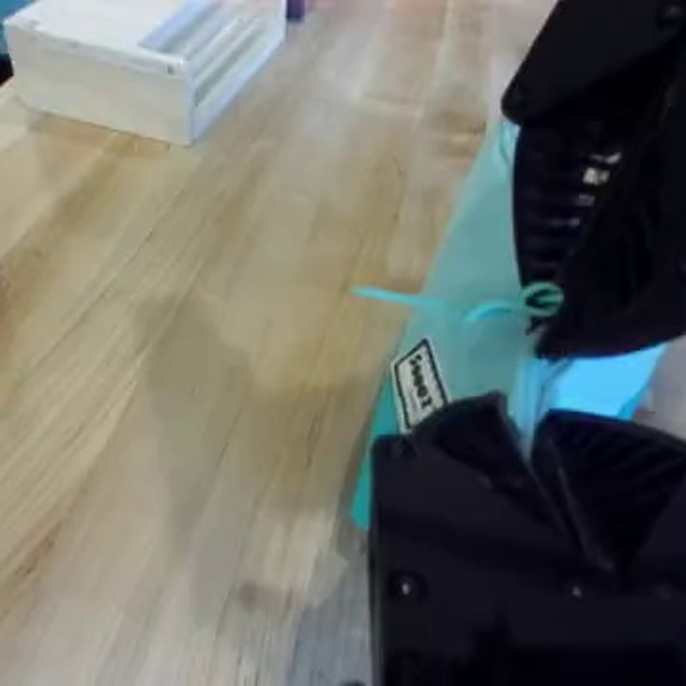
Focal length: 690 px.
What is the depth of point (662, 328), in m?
0.163
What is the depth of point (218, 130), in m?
0.444
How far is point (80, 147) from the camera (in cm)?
41.1
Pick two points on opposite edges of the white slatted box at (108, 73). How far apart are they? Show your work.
Physical span: about 15.6 cm
Endpoints: (16, 73), (256, 73)
Span in pixels = 256 - 16 = 240 px
